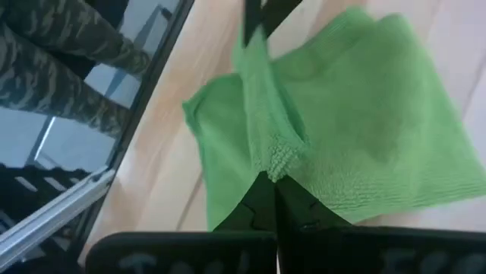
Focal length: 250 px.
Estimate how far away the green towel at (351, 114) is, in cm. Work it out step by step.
True size ≈ 20.2 cm
Edges: (199, 147), (446, 95)
Size in the image = √((446 - 199)² + (147 - 95)²) = 252 px
Depth = focal length × true size / size in the image = 250 × 20.2 / 252 = 20.0 cm
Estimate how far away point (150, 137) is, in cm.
26.8
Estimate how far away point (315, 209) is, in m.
0.070
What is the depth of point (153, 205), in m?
0.252
